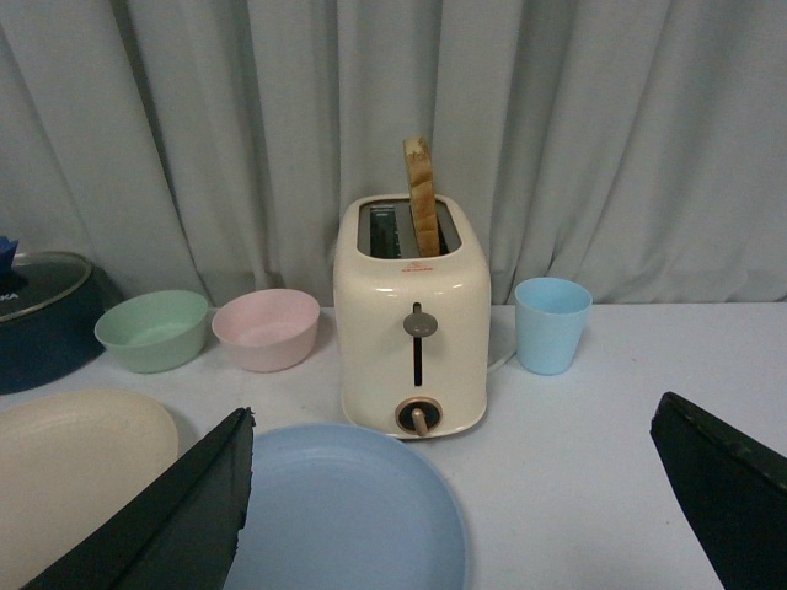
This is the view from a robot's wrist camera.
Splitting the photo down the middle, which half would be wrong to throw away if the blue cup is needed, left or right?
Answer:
right
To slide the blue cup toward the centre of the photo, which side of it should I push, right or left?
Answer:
right
